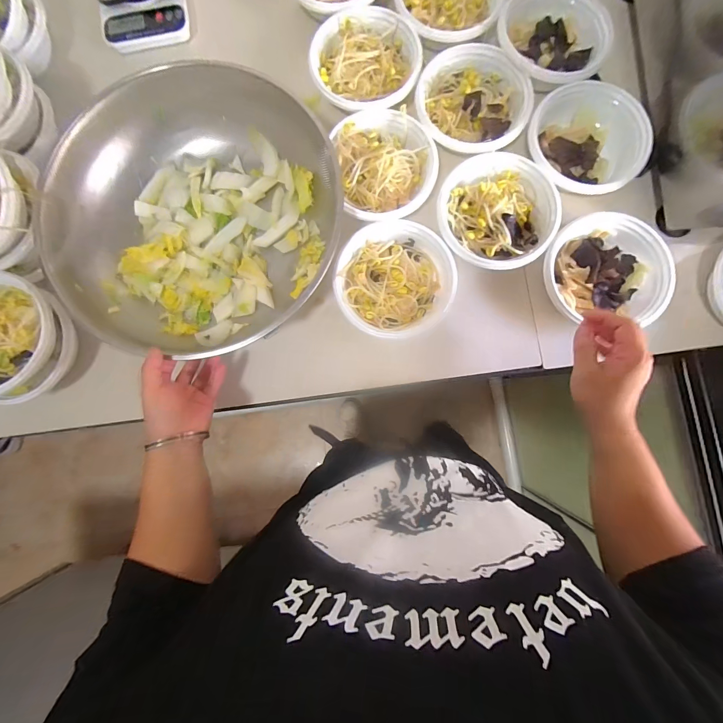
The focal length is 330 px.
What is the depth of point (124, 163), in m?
0.394
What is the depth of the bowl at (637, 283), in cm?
43.6
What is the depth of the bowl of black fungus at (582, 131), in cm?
45.7
